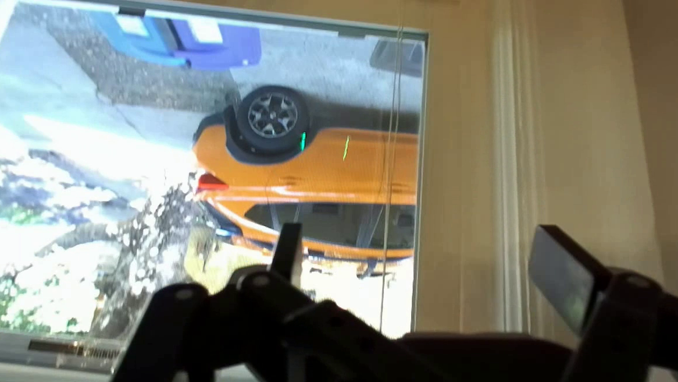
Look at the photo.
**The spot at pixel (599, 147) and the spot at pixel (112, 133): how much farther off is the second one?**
It's 0.068 metres deeper.

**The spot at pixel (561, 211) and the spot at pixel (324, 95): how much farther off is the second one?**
It's 0.106 metres deeper.

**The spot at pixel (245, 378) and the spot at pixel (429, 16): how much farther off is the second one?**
It's 0.139 metres deeper.

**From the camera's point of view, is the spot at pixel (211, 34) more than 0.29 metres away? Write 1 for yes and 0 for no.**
1

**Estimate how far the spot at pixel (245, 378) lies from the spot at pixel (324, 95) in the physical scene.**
The distance is about 0.266 metres.

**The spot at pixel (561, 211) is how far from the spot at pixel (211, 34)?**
~0.380 metres

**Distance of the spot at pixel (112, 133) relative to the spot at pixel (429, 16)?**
Approximately 0.340 metres.

